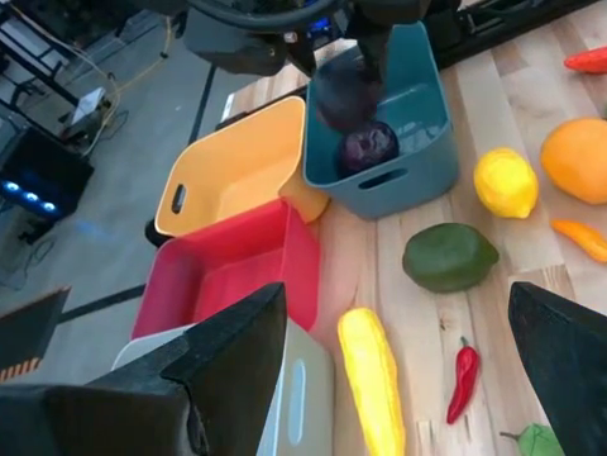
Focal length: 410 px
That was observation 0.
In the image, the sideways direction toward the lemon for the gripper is right.
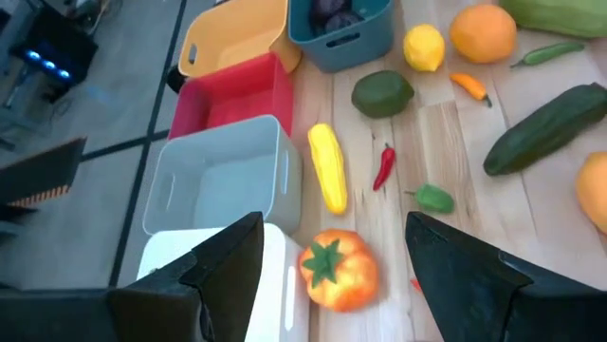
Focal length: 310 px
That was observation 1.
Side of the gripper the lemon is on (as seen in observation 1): right
